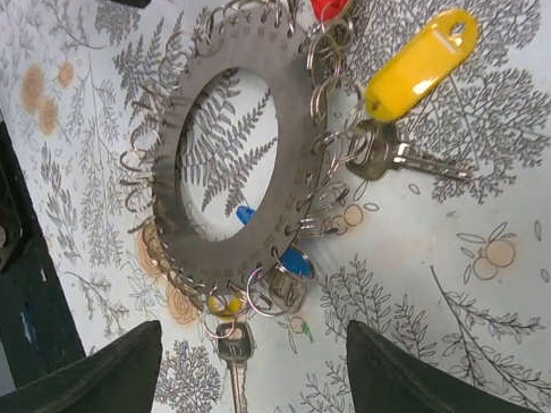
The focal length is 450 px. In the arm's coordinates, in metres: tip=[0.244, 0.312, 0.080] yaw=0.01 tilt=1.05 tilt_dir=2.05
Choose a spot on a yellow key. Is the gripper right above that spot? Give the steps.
Yellow key: at (443, 44)
Going straight down, the gripper lands at: (344, 318)
Offset right in the picture ≈ 0.046 m
Offset up in the picture ≈ 0.108 m
Picture right, in the arm's axes = (cos(yaw), sin(yaw)) = (cos(0.01), sin(0.01)) = (1.000, 0.010)
Picture up, in the arm's axes = (-sin(yaw), cos(yaw)) = (-0.010, 1.000)
Move = offset right * picture right + offset up * picture up = 0.046 * (1.000, 0.010) + 0.108 * (-0.010, 1.000) = (0.045, 0.108) m
New position = tip + move = (0.244, 0.312) + (0.045, 0.108) = (0.289, 0.420) m
Length of the move = sqrt(0.045^2 + 0.108^2) = 0.117 m
Lined up (within 0.02 m)? 0.117 >= 0.02, so no
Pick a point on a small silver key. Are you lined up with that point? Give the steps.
Small silver key: at (235, 348)
Going straight down, the gripper lands at: (344, 318)
Offset right in the picture ≈ -0.064 m
Offset up in the picture ≈ -0.019 m
Picture right, in the arm's axes = (cos(yaw), sin(yaw)) = (cos(0.01), sin(0.01)) = (1.000, 0.010)
Picture up, in the arm's axes = (-sin(yaw), cos(yaw)) = (-0.010, 1.000)
Move = offset right * picture right + offset up * picture up = -0.064 * (1.000, 0.010) + (-0.019) * (-0.010, 1.000) = (-0.064, -0.020) m
New position = tip + move = (0.244, 0.312) + (-0.064, -0.020) = (0.180, 0.292) m
Length of the move = sqrt((-0.064)^2 + (-0.020)^2) = 0.067 m
Lined up (within 0.02 m)? 0.067 >= 0.02, so no
